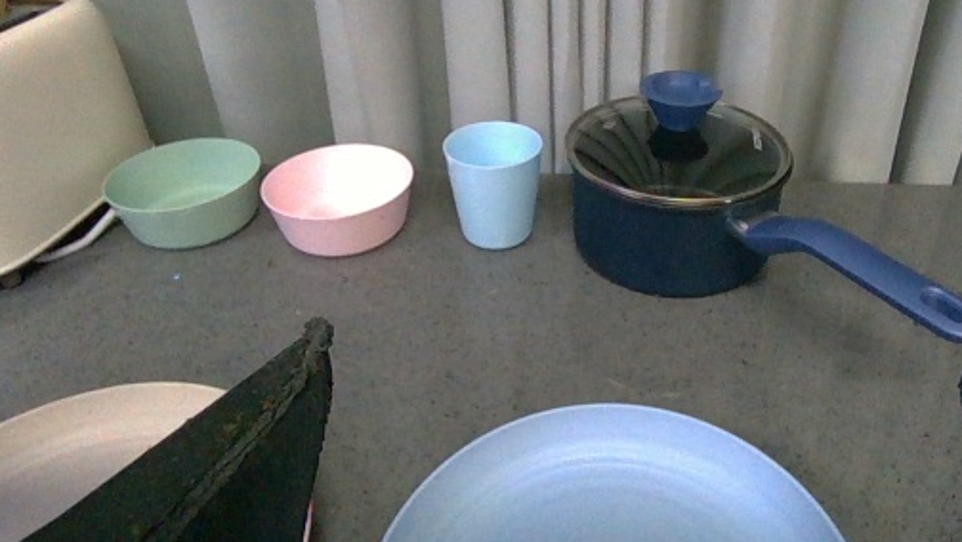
Input: find the forward offset of the light blue plate at pixel x=617, y=531 from the fingertips along the tool axis
Reply in plain English.
Output: Along the tool axis, the light blue plate at pixel x=617, y=531 sits beyond the tool tip by 170 mm.
Input: find the forward offset of the beige plate at pixel x=63, y=453 from the fingertips along the tool axis
Reply in plain English.
Output: Along the tool axis, the beige plate at pixel x=63, y=453 sits beyond the tool tip by 203 mm.
Input: Which direction and how far sideways to align the fingertips with the beige plate at pixel x=63, y=453? Reply in plain English.
Output: To be in line with the beige plate at pixel x=63, y=453, the fingertips should slide 287 mm left.
Input: In this wrist-cam shot, should you move up or down to point straight at the light blue plate at pixel x=617, y=531? Reply in plain English.
Output: In image space, the end effector points at the light blue plate at pixel x=617, y=531 after moving down.
